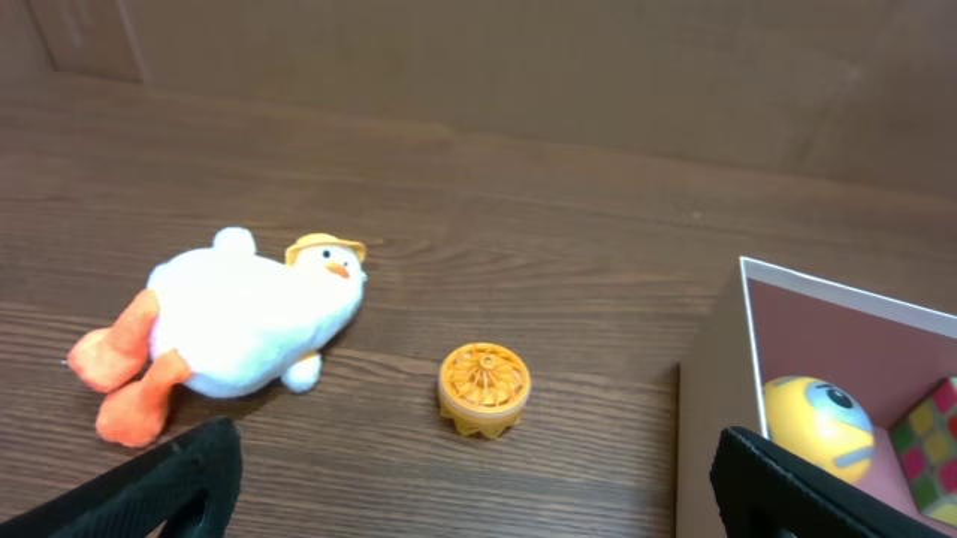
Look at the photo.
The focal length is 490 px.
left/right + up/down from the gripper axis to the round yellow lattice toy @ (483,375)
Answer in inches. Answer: right: 0.1, down: 4.0
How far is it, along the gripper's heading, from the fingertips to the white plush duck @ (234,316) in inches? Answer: 5.1
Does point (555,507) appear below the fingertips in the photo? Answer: yes
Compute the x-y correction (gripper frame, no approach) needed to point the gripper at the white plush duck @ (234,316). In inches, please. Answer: left: 4.7, down: 2.0
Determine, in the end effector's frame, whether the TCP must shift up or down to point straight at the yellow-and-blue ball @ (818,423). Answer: down
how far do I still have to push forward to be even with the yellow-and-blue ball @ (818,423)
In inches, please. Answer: 4.3
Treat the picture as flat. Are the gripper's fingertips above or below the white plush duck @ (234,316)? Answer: below
